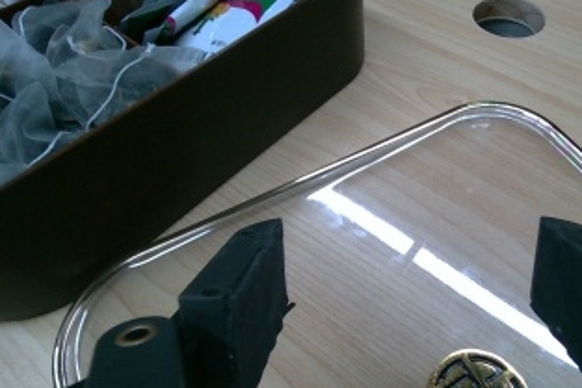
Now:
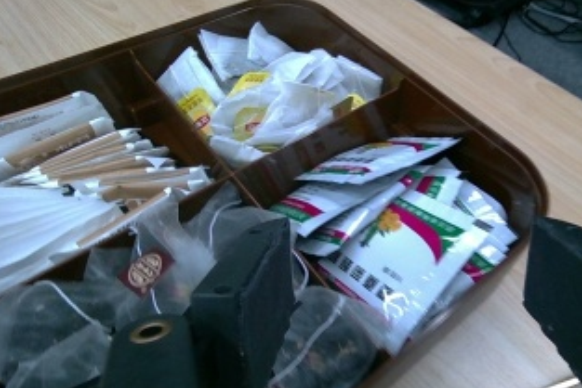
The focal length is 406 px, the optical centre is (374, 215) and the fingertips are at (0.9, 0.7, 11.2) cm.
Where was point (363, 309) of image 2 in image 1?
[177, 55]
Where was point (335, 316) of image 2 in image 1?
[142, 58]
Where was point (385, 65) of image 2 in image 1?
out of view
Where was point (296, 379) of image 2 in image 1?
[105, 114]
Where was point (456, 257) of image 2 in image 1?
[275, 11]
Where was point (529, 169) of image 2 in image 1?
out of view
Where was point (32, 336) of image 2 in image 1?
out of view
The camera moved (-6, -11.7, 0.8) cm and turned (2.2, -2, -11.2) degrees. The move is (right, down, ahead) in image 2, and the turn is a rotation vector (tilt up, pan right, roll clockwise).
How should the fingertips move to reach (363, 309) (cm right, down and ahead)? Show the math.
Match in image 1: (177, 55)
Lens distortion: small
Without the rotation = (177, 55) rotated by (-2.2, 2, 11.2) degrees = (229, 42)
Disparity in y = 42 - 309 = -267 px
Pixels from centre = 42 - 215 = -173 px
Depth = (focal length × move down - pixels from centre × move ahead) / disparity = (406 × (-11.7) - (-173) × 0.8) / (-267) = (-4750.2 - (-138.4)) / (-267) = -4611.8 / (-267) = 17.3 cm
Right of the camera = (x - centre x) × depth / focal length = (363 - 374) × 17.3 / 406 = -0.5 cm
Down from the camera = (y - centre y) × depth / focal length = (309 - 215) × 17.3 / 406 = 4.0 cm
Offset = (right, down, depth) - fingertips = (-0.5, 4.0, 17.3) - (0.9, 0.7, 11.2) = (-1.4, 3.3, 6.1) cm
Between the fingers? no
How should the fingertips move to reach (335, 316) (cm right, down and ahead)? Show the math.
Match in image 1: (142, 58)
Lens distortion: small
Without the rotation = (142, 58) rotated by (-2.2, 2, 11.2) degrees = (196, 39)
Disparity in y = 39 - 316 = -277 px
Pixels from centre = 39 - 215 = -176 px
Depth = (focal length × move down - pixels from centre × move ahead) / disparity = (406 × (-11.7) - (-176) × 0.8) / (-277) = (-4750.2 - (-140.8)) / (-277) = -4609.4 / (-277) = 16.6 cm
Right of the camera = (x - centre x) × depth / focal length = (335 - 374) × 16.6 / 406 = -1.6 cm
Down from the camera = (y - centre y) × depth / focal length = (316 - 215) × 16.6 / 406 = 4.1 cm
Offset = (right, down, depth) - fingertips = (-1.6, 4.1, 16.6) - (0.9, 0.7, 11.2) = (-2.5, 3.4, 5.4) cm
Between the fingers? no
